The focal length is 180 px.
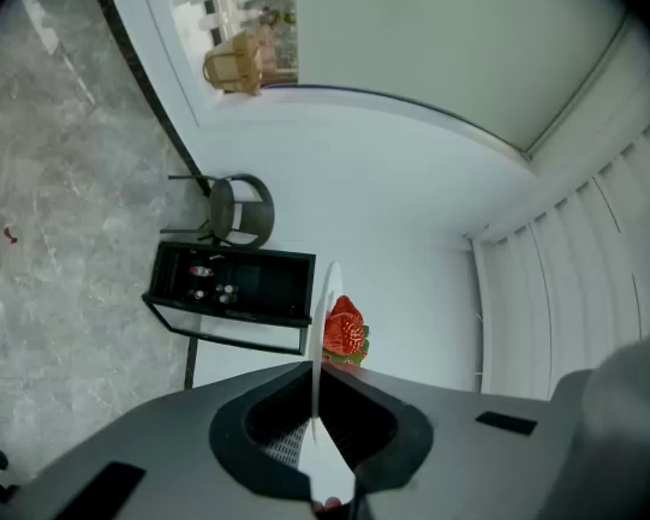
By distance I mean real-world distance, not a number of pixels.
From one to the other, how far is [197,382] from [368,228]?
2.008 meters

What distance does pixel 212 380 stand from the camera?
110.3 centimetres

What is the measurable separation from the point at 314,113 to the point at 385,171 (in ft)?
1.851

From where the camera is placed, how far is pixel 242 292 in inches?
44.90

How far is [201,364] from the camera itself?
113.3 cm

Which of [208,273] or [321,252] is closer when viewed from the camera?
[208,273]

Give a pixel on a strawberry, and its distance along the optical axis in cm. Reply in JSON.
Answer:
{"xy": [345, 329], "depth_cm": 11.8}

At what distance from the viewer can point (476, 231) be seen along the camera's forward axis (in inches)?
61.41

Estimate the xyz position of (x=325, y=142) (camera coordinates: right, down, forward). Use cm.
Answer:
(0.7, -67.8, 95.5)

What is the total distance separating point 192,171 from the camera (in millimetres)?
1117

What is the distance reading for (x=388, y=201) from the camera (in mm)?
1366

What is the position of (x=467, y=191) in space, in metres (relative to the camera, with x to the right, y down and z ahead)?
(1.067, -0.526, 1.143)

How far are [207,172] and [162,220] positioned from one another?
47.5 cm

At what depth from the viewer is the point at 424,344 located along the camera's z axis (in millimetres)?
1381

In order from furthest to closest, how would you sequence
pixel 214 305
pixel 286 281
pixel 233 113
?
pixel 286 281
pixel 214 305
pixel 233 113

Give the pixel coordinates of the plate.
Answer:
[316, 341]

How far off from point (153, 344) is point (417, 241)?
2.318m

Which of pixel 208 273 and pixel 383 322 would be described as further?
pixel 383 322

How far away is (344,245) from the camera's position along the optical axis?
5.240 ft
